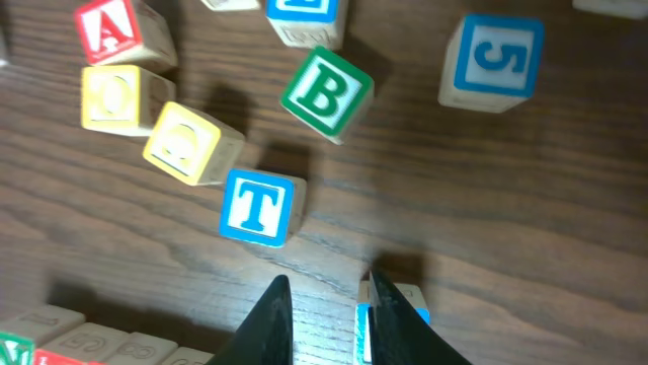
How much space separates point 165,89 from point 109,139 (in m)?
0.050

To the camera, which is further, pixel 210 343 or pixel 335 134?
pixel 210 343

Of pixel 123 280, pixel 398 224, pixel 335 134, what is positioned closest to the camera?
pixel 335 134

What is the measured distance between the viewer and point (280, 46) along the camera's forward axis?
0.172 metres

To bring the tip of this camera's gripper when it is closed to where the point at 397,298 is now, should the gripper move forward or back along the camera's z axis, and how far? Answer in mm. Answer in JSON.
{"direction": "back", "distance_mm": 20}

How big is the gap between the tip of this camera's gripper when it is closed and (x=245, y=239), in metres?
0.060

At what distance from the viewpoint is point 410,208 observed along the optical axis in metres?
0.162

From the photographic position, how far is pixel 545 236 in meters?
0.153

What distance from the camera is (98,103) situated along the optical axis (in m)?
0.155

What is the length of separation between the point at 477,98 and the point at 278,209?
0.314ft

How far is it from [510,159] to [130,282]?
21.3cm

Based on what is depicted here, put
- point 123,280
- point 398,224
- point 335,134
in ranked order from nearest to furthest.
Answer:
point 335,134 → point 398,224 → point 123,280

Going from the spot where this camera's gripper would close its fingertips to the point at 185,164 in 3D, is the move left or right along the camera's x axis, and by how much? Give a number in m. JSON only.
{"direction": "left", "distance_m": 0.061}

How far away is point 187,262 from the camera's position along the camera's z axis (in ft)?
0.594

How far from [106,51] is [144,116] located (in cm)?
3.5

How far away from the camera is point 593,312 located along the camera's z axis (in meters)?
0.150

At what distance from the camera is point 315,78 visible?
0.139 m

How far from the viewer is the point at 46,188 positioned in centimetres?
19.5

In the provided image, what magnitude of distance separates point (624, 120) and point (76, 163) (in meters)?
0.285

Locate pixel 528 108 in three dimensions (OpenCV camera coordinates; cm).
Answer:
(9.8, -3.4, 15.3)

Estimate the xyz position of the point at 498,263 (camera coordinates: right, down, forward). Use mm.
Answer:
(85, 39, 156)

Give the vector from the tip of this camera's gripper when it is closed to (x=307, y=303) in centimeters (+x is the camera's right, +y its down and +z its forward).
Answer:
(-0.7, 2.9, 7.6)

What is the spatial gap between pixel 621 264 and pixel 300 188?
0.493 ft

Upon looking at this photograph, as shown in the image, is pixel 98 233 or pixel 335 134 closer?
pixel 335 134

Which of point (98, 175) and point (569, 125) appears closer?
point (569, 125)

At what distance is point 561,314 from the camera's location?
0.152 meters

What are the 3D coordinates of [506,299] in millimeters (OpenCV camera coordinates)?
(89, 57, 156)
